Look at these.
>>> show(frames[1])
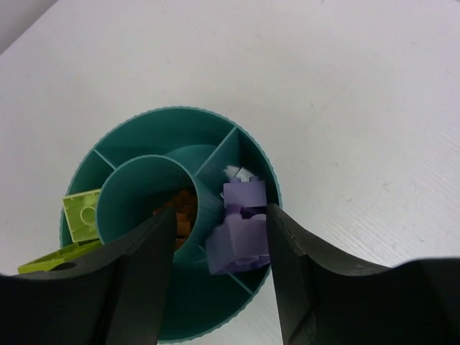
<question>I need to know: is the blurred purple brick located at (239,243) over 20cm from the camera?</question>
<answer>No</answer>
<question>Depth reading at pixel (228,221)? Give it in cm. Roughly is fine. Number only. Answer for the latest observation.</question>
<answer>16</answer>
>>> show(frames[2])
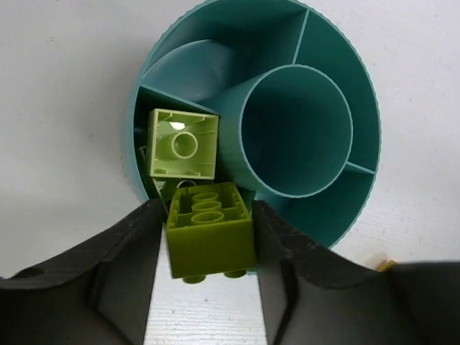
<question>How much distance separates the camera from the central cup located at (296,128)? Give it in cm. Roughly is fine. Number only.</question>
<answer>21</answer>
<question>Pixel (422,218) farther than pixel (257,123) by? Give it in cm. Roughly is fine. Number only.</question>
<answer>12</answer>
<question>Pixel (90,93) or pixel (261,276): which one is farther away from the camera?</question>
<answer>pixel (90,93)</answer>
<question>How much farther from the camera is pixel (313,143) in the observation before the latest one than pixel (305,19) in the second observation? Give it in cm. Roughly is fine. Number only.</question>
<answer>8</answer>
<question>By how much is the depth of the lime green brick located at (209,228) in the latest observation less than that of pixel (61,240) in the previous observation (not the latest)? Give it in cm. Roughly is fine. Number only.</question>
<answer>6</answer>
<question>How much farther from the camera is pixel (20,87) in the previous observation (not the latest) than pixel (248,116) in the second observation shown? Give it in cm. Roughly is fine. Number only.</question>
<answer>11</answer>
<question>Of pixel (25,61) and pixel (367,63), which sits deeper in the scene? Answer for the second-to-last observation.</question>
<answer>pixel (25,61)</answer>
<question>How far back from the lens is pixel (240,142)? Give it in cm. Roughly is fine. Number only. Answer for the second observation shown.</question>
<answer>15</answer>
